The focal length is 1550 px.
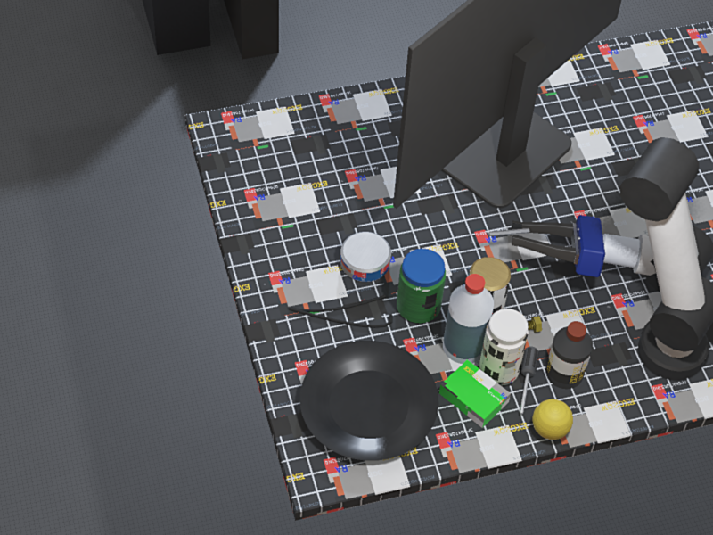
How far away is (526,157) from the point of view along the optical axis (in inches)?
109.26

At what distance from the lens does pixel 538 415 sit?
2419 mm

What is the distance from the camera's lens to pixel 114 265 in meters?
3.559

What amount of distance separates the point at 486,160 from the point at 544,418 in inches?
22.04

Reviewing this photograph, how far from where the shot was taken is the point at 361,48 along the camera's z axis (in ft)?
13.074

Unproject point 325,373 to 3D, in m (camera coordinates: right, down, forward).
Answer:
(-0.049, 0.170, 2.493)

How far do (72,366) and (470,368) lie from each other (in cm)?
121.5

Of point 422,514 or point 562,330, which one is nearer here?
point 562,330

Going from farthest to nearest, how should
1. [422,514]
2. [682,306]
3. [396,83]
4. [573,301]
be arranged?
[422,514] → [396,83] → [573,301] → [682,306]

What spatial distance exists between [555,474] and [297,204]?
0.960 metres

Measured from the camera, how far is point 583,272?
2.522 metres

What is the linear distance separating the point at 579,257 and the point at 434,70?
0.407m

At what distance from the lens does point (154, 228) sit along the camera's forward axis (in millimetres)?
3624

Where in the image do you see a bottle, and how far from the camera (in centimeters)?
[468,320], 242.5 centimeters

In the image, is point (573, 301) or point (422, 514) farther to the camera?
point (422, 514)

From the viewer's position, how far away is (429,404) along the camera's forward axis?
2.463m

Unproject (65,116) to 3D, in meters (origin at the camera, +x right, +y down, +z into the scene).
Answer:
(-0.715, -0.371, 3.812)

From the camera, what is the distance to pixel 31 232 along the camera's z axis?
141.88 inches
